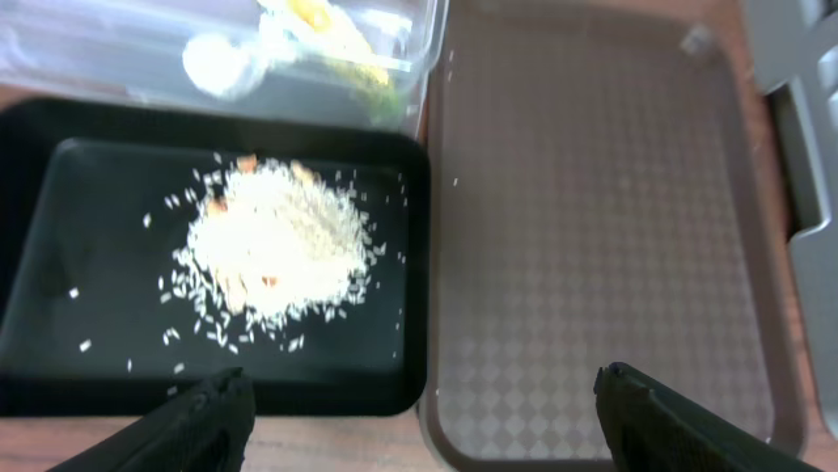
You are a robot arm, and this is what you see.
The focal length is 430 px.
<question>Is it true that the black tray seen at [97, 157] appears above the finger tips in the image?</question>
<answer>yes</answer>
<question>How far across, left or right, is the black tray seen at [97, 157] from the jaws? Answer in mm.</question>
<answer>227 to the left</answer>
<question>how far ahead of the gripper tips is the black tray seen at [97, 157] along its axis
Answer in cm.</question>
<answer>21.8</answer>
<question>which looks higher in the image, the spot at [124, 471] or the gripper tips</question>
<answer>the gripper tips</answer>
